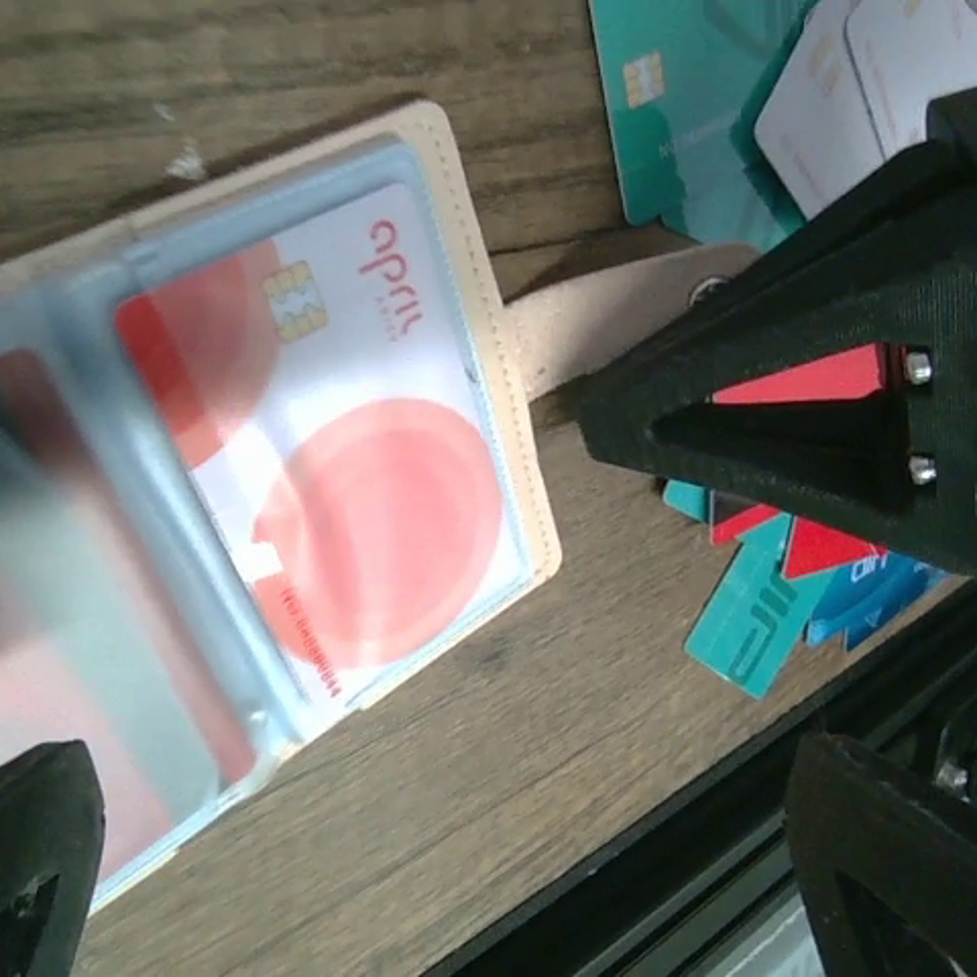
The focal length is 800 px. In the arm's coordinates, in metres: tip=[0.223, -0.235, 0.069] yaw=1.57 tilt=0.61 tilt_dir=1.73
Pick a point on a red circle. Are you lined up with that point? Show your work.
Red circle: pixel (379, 518)
Spot straight below the gripper: (258, 604)
Offset right in the picture ≈ 0.025 m
Offset up in the picture ≈ 0.011 m
Picture right, in the arm's axes = (cos(yaw), sin(yaw)) = (cos(1.57), sin(1.57)) = (0.001, 1.000)
Picture up, in the arm's axes = (-sin(yaw), cos(yaw)) = (-1.000, 0.001)
Move = offset right × picture right + offset up × picture up = 0.025 × (0.001, 1.000) + 0.011 × (-1.000, 0.001) = (-0.011, 0.025) m
Goal = tip + move = (0.223, -0.235) + (-0.011, 0.025) = (0.212, -0.210) m
Distance to move = √((-0.011)² + 0.025²) = 0.027 m
Lined up (within 0.02 m)? 0.027 ≥ 0.02, so no
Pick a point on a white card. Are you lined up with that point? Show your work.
White card: pixel (916, 49)
Spot straight below the gripper: (258, 604)
Offset right in the picture ≈ 0.191 m
Offset up in the picture ≈ 0.103 m
Picture right, in the arm's axes = (cos(yaw), sin(yaw)) = (cos(1.57), sin(1.57)) = (0.001, 1.000)
Picture up, in the arm's axes = (-sin(yaw), cos(yaw)) = (-1.000, 0.001)
Move = offset right × picture right + offset up × picture up = 0.191 × (0.001, 1.000) + 0.103 × (-1.000, 0.001) = (-0.103, 0.191) m
Goal = tip + move = (0.223, -0.235) + (-0.103, 0.191) = (0.120, -0.044) m
Distance to move = √((-0.103)² + 0.191²) = 0.217 m
Lined up (within 0.02 m)? 0.217 ≥ 0.02, so no
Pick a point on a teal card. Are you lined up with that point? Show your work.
Teal card: pixel (686, 66)
Spot straight below the gripper: (258, 604)
Offset right in the picture ≈ 0.107 m
Offset up in the picture ≈ 0.093 m
Picture right, in the arm's axes = (cos(yaw), sin(yaw)) = (cos(1.57), sin(1.57)) = (0.001, 1.000)
Picture up, in the arm's axes = (-sin(yaw), cos(yaw)) = (-1.000, 0.001)
Move = offset right × picture right + offset up × picture up = 0.107 × (0.001, 1.000) + 0.093 × (-1.000, 0.001) = (-0.093, 0.107) m
Goal = tip + move = (0.223, -0.235) + (-0.093, 0.107) = (0.130, -0.128) m
Distance to move = √((-0.093)² + 0.107²) = 0.142 m
Lined up (within 0.02 m)? 0.142 ≥ 0.02, so no
